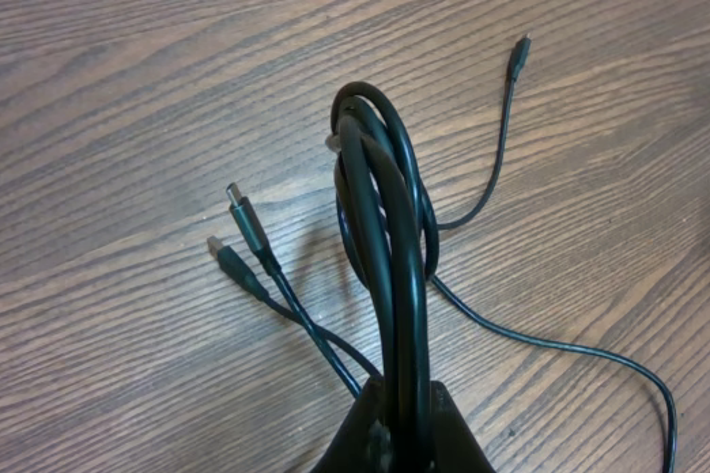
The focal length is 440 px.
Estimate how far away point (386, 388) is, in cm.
8.3
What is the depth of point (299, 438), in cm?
24.1
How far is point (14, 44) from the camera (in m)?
0.251
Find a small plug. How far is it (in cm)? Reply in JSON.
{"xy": [242, 211], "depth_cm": 26.0}
